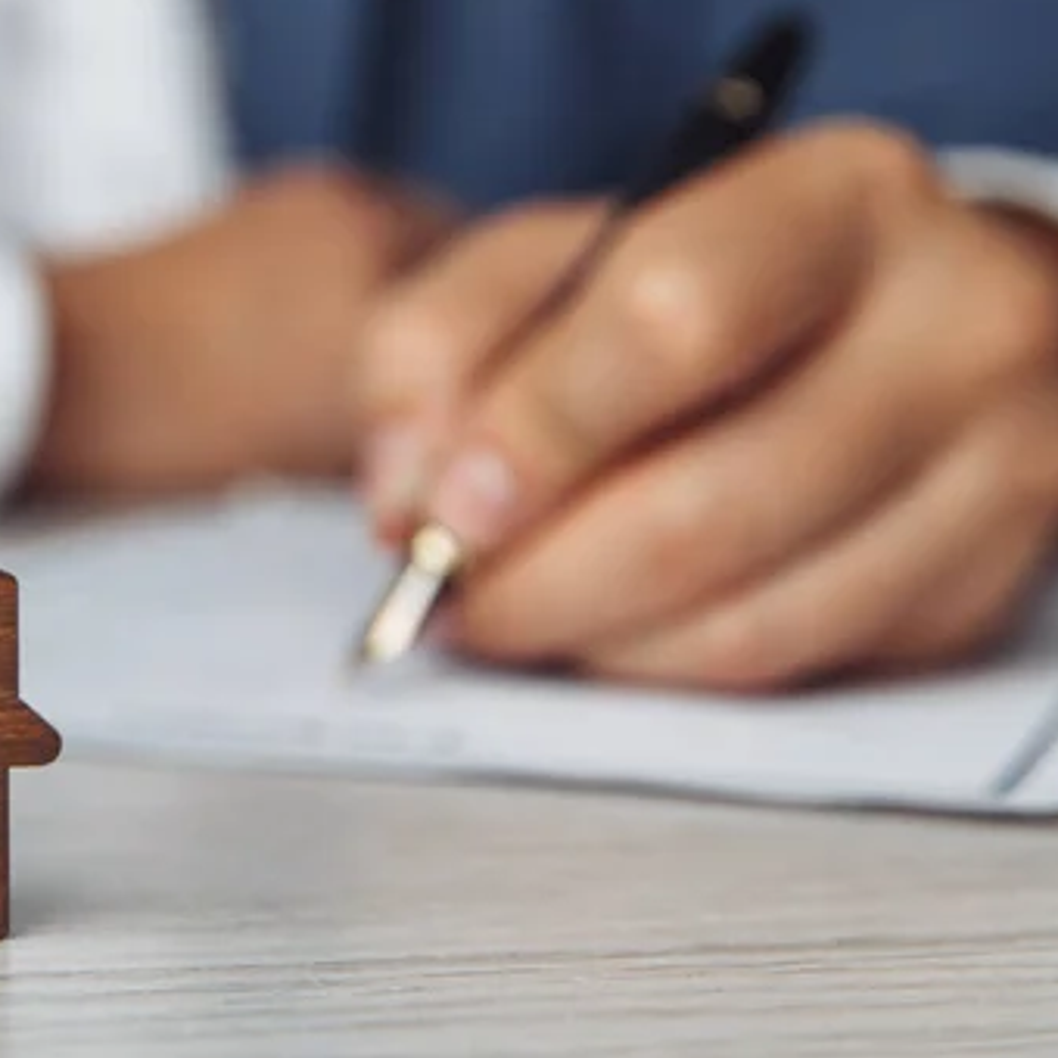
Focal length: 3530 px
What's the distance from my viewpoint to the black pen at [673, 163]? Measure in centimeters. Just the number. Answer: 55.1
